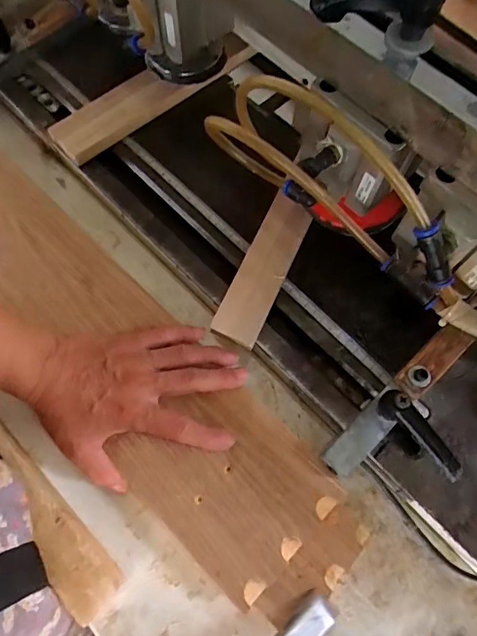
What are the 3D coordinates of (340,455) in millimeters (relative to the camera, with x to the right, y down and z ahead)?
(78, 106, 356)

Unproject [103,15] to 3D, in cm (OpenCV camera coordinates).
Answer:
(-13.4, -30.1, 45.9)

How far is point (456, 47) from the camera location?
0.287m

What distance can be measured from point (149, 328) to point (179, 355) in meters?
0.037

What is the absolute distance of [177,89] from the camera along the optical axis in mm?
475

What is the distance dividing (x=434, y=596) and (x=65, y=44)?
0.638 metres

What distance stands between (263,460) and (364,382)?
0.111 m

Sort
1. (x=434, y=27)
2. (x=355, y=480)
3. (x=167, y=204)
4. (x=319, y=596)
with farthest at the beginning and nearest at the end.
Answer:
1. (x=167, y=204)
2. (x=355, y=480)
3. (x=319, y=596)
4. (x=434, y=27)

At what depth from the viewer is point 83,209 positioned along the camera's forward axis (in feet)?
1.582

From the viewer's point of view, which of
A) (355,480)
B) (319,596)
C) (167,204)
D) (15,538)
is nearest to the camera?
(15,538)

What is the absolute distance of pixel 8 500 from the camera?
12.63 inches

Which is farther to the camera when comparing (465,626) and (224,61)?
(224,61)

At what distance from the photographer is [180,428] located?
35.5cm

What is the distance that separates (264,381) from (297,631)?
0.621ft

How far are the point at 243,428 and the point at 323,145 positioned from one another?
0.227 meters

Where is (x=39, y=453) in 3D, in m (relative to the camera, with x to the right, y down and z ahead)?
(-0.169, 0.115, 0.394)

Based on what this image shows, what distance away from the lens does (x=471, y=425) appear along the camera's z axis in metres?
0.383

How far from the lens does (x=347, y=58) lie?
11.48 inches

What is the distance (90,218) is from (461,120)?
0.350m

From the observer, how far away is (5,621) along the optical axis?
29.0 centimetres

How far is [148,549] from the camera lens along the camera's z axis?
0.371m

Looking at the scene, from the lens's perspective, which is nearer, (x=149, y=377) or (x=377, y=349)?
(x=149, y=377)

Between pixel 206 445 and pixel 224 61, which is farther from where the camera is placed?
pixel 224 61
